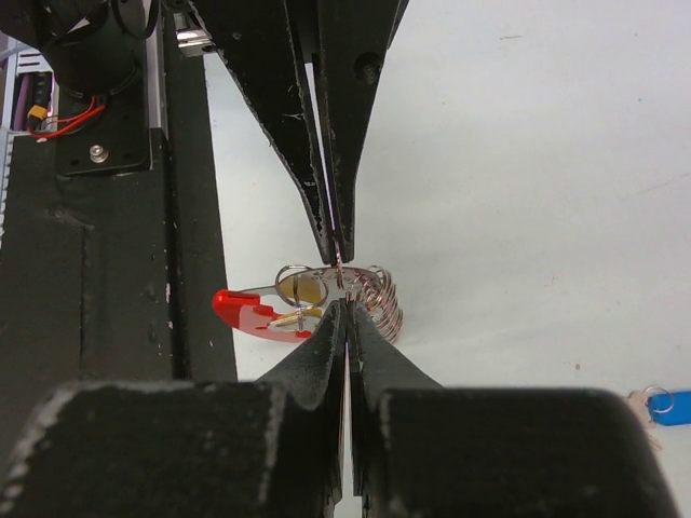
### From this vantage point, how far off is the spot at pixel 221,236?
It's about 33.4 cm away.

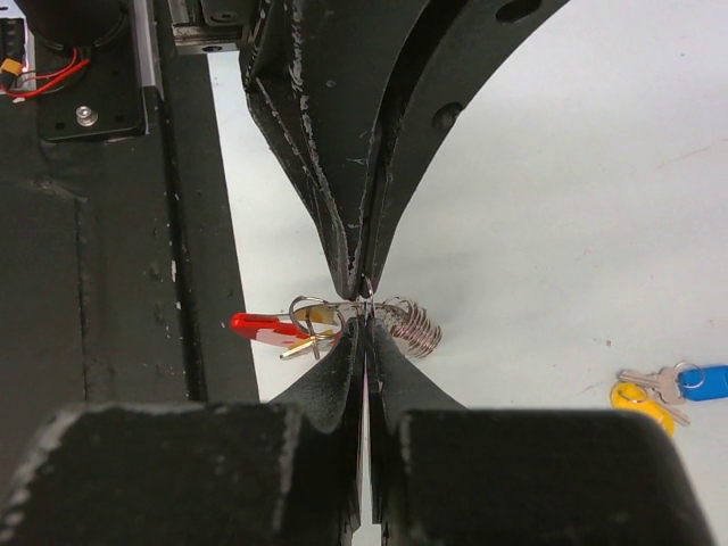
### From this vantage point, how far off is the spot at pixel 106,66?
It's about 33.3 cm away.

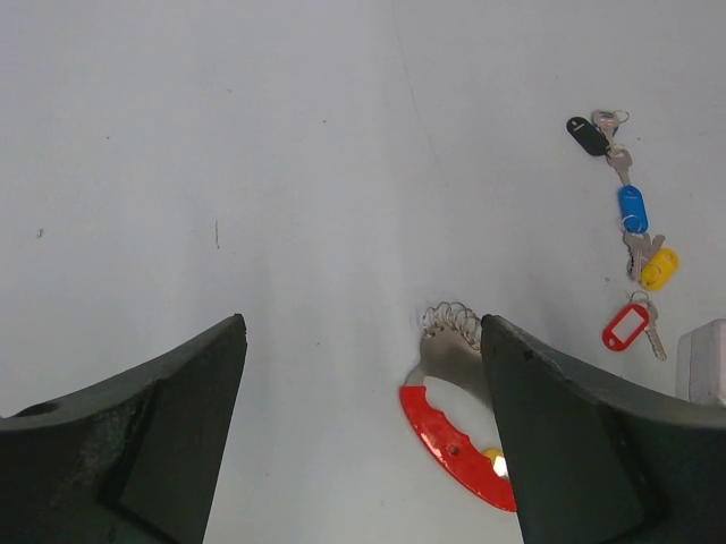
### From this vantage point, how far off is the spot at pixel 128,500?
It's about 7.7 cm away.

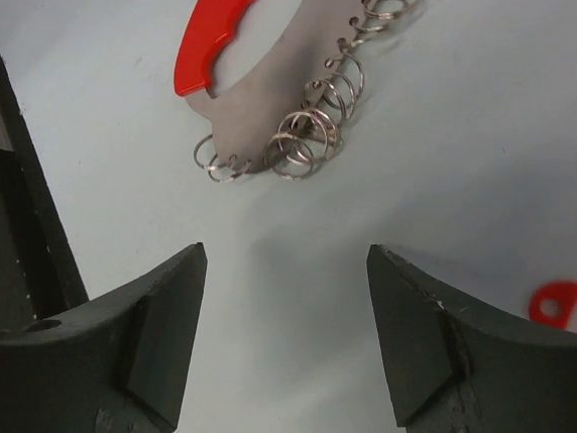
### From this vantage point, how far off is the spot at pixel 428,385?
It's about 8.8 cm away.

